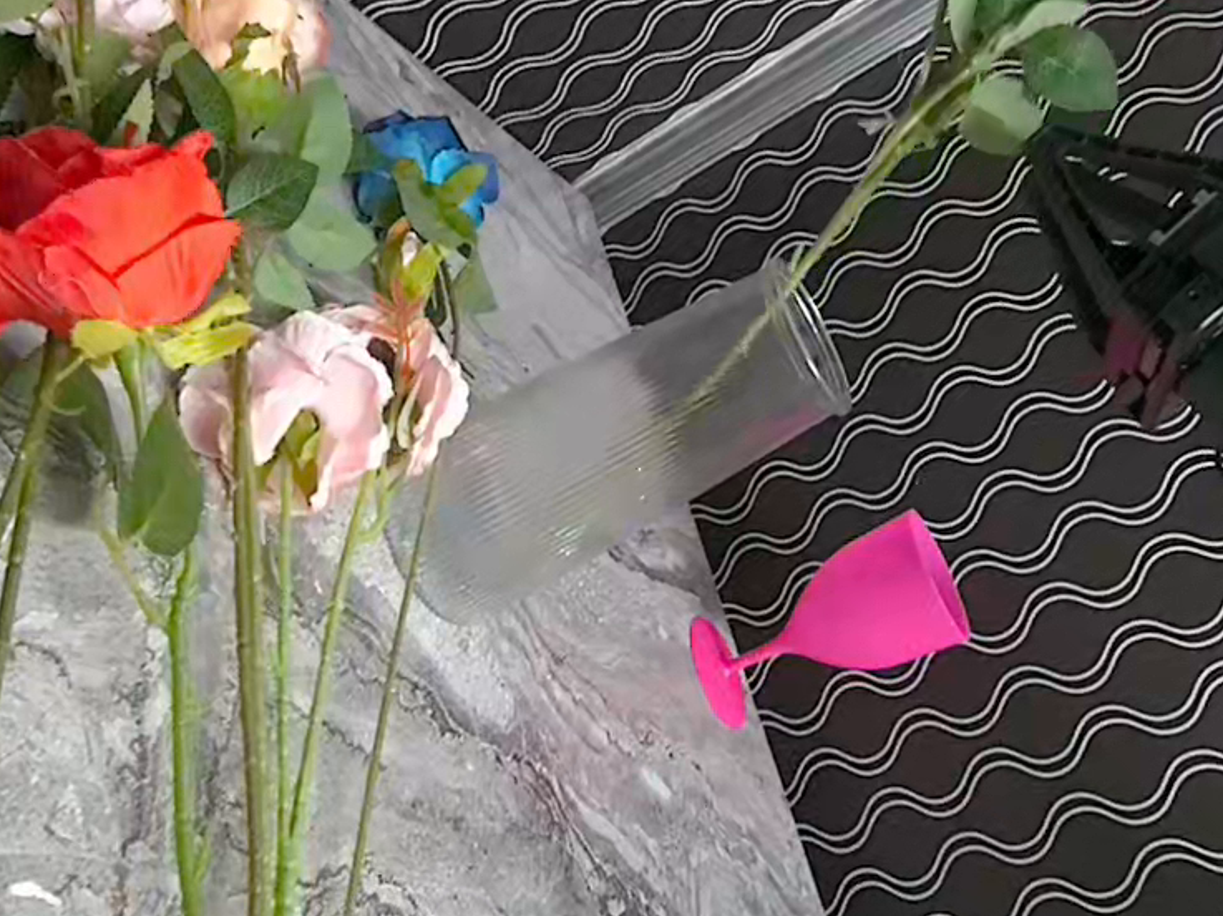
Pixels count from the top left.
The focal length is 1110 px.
[request] From this photo, how wide is the vase at <576, 457>? (in mm) Number only.
[reply] 75
[request] Estimate the distance from the camera to the red rose at <112, 236>. (in mm) Number only.
[reply] 293
[request] how long is the thing, the vase at <576, 457>
(in mm) Number only.
[reply] 196
[request] How far away from the viewer does the vase at <576, 457> sit? (in mm) Number only.
[reply] 480
